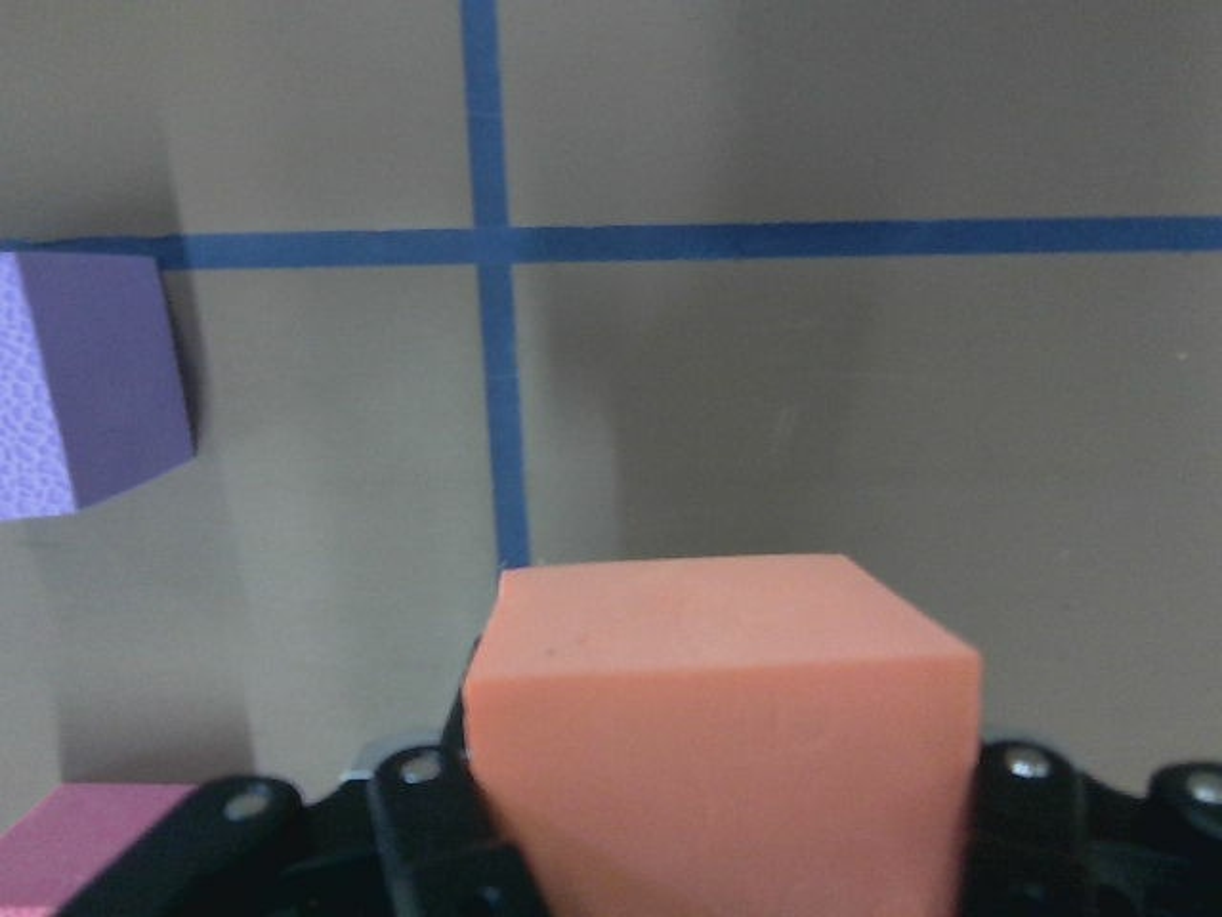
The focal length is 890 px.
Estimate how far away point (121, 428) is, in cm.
22.3
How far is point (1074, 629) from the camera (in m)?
0.278
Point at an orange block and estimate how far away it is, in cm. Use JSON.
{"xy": [736, 736], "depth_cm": 10.5}
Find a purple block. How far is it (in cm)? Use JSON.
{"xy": [96, 425], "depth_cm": 21.3}
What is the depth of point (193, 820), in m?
0.098
